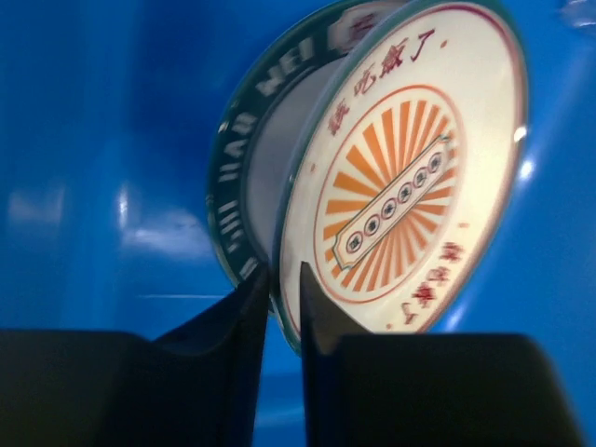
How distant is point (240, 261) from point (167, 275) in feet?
0.192

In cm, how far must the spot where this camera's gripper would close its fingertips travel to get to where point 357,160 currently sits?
5.5

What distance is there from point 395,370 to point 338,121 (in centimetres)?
11.8

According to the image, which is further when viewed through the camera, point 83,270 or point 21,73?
point 83,270

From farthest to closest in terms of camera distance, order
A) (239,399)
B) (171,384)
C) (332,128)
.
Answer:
1. (332,128)
2. (239,399)
3. (171,384)

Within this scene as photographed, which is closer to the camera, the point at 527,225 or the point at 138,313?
the point at 138,313

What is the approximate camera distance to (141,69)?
0.555 feet

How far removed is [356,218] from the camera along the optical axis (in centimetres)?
17.0

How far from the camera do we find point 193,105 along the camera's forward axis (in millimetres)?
185

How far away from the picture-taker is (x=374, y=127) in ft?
0.505

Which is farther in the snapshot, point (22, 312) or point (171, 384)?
point (22, 312)

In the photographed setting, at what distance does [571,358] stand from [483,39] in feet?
0.796

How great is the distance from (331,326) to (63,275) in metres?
0.173

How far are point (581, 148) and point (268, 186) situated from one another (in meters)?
0.256

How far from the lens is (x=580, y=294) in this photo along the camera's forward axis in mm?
270

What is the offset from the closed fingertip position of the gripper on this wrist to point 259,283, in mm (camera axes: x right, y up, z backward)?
(-6, -1, 35)

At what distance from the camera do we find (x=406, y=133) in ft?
0.554

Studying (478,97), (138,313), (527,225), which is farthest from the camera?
(527,225)

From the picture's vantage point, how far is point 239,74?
18.8 centimetres

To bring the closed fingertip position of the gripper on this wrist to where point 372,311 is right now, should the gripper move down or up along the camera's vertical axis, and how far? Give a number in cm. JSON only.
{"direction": "down", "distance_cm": 3.0}

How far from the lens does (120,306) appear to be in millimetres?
213

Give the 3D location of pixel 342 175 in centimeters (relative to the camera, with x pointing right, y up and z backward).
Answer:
(1.8, 2.1, -15.3)

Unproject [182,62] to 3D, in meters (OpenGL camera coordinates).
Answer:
(-0.055, 0.079, -0.175)

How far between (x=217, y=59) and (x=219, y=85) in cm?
1.2

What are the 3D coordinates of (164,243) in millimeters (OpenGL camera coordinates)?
(-76, -9, -208)

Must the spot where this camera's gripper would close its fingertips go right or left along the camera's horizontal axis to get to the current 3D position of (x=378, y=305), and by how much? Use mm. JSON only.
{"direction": "right", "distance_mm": 51}

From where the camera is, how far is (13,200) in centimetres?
17.0
